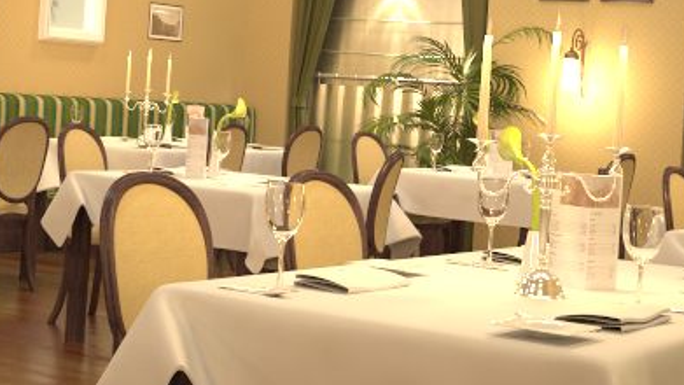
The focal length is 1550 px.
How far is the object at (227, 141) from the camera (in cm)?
709.6
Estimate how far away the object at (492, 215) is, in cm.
411.5
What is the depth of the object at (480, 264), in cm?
404.1
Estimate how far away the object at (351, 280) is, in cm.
345.4
